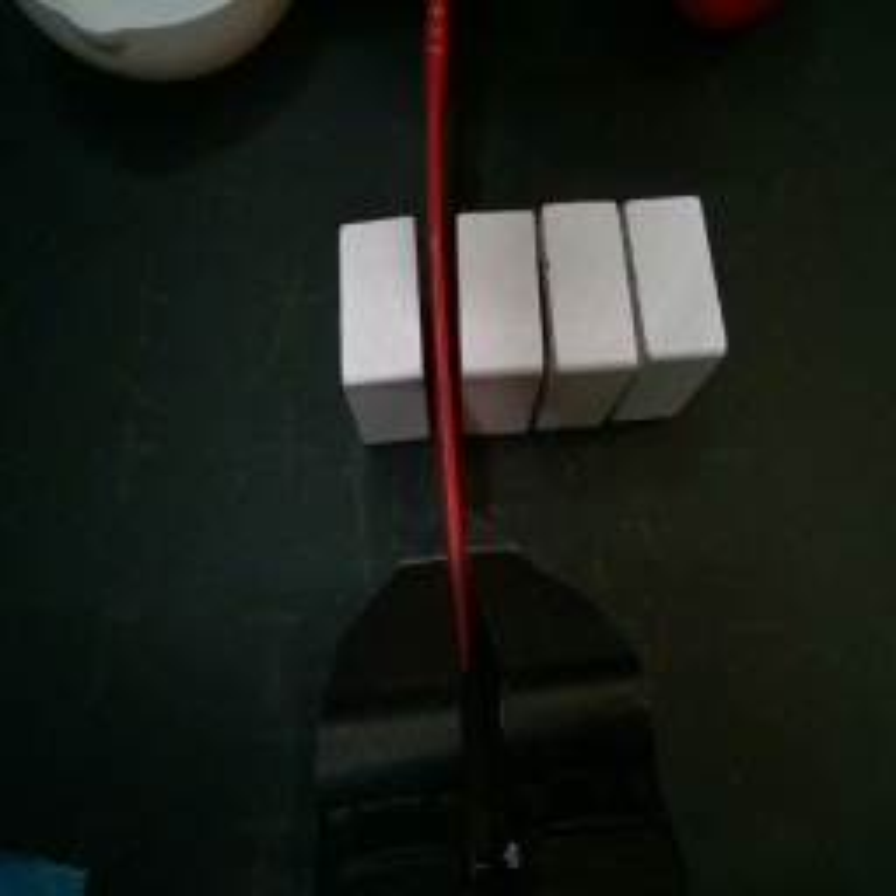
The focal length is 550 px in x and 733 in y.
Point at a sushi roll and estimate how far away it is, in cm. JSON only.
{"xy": [537, 316], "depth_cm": 13.9}
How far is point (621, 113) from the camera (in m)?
0.20
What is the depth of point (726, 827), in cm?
14.5
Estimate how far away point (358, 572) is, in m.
0.16
